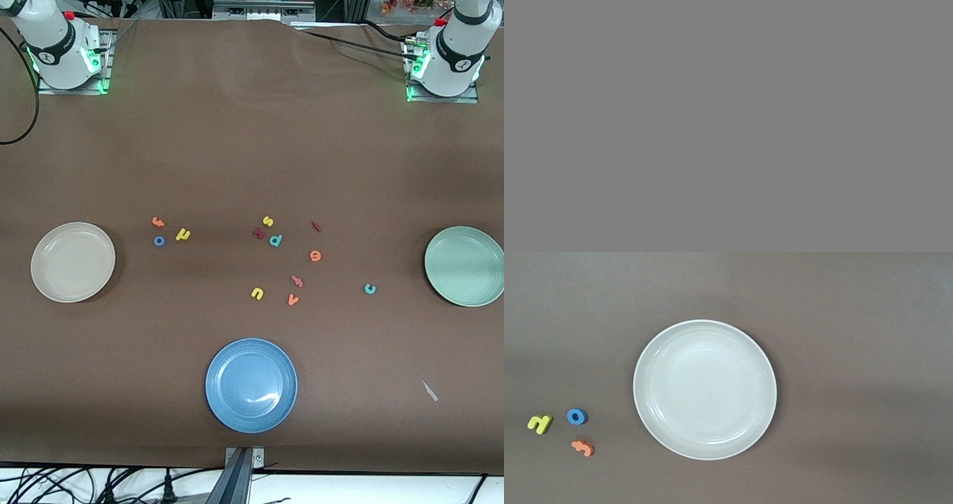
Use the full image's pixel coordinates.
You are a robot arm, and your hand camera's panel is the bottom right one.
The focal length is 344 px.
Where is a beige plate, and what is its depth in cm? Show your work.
Location: (705, 389)
Edge pixels: (653, 338), (757, 441)
Apparent span = √((757 - 653)² + (441 - 338)²) = 146 px
True span ≈ 20.0 cm
Depth = focal length · true span / apparent span = 344 · 20.0 / 146 = 47.1 cm
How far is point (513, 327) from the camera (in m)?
0.478
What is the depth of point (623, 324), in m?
0.473
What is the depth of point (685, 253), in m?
0.445
